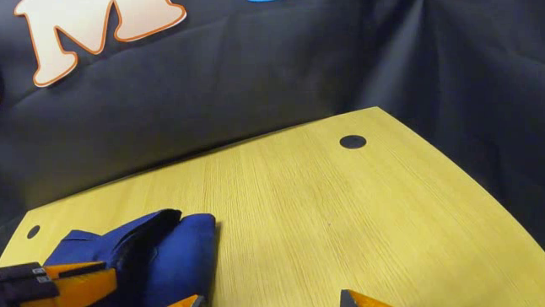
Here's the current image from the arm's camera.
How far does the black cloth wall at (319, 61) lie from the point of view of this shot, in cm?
About 60.6 cm.

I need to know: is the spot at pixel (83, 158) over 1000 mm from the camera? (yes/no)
no

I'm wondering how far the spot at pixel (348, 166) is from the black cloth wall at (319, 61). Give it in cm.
They're about 29.8 cm apart.

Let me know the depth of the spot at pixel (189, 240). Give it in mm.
I'd say 356 mm.

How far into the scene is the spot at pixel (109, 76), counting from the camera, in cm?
It's 50.0 cm away.

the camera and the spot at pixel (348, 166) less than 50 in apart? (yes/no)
yes

